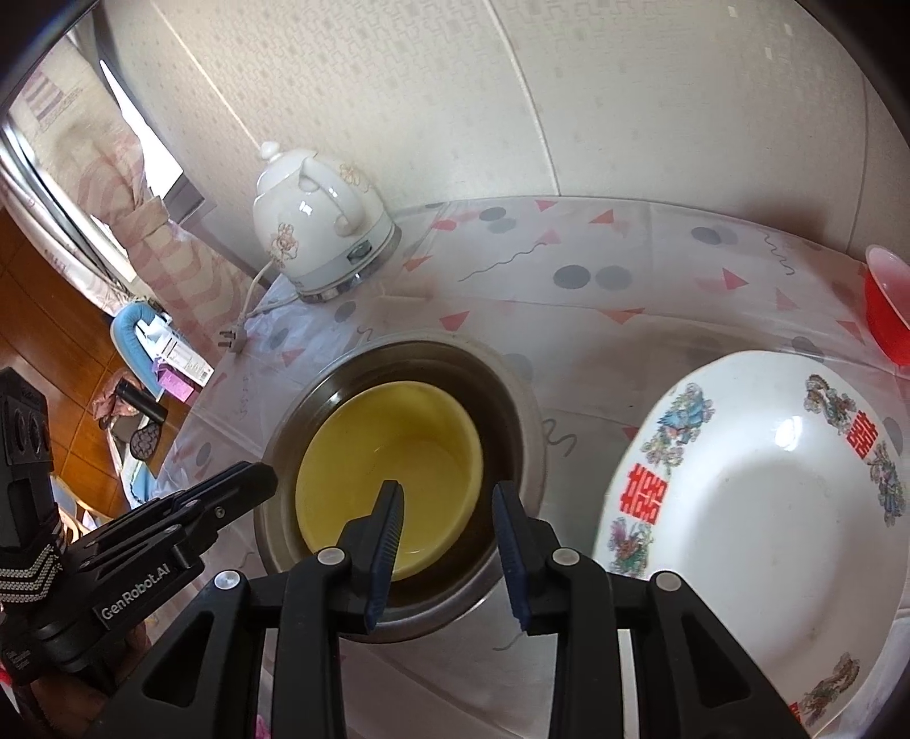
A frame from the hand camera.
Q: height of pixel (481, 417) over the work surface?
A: 40 mm
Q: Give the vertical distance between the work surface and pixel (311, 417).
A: 45 mm
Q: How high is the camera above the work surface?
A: 189 mm
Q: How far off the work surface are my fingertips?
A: 69 mm
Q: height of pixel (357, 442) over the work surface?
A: 37 mm
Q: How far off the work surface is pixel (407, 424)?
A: 31 mm
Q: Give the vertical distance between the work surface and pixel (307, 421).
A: 46 mm
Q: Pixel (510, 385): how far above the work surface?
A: 52 mm
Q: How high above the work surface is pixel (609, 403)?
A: 0 mm
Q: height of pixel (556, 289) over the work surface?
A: 0 mm
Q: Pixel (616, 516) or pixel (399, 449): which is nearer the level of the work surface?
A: Pixel (399, 449)
